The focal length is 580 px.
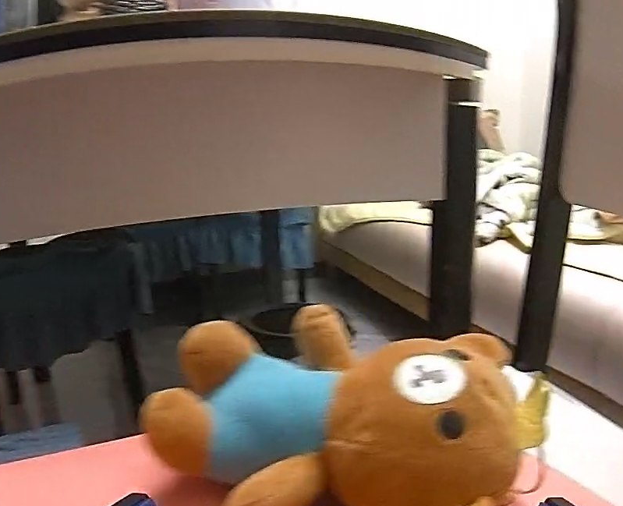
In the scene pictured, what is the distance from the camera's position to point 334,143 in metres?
0.607

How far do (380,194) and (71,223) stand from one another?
32.8 cm

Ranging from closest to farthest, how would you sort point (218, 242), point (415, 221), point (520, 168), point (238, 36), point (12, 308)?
point (238, 36) → point (12, 308) → point (520, 168) → point (415, 221) → point (218, 242)

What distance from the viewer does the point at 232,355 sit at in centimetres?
33.5

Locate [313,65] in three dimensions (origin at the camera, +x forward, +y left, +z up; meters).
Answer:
(0.572, 0.000, 0.190)

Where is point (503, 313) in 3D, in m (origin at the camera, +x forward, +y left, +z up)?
(1.183, -0.402, -0.119)

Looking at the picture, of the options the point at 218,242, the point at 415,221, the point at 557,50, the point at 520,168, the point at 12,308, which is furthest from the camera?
the point at 218,242

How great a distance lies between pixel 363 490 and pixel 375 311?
159.5cm

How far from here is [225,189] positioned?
0.581 meters

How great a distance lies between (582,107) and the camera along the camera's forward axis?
1.675 ft

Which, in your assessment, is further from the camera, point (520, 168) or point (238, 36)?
point (520, 168)

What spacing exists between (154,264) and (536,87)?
5.896ft

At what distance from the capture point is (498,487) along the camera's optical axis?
25.1cm

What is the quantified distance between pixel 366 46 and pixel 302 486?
41.3 centimetres

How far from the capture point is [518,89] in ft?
8.338

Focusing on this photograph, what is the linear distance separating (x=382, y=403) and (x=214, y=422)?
95 millimetres

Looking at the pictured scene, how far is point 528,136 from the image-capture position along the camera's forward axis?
2462mm

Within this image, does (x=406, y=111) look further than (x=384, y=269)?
No

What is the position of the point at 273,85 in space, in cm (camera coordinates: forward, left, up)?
(56.3, 3.8, 16.7)

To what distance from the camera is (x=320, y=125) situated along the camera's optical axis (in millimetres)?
596

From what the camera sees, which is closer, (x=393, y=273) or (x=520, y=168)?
(x=520, y=168)

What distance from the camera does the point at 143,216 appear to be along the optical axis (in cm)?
56.4

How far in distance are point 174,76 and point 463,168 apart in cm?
34.9
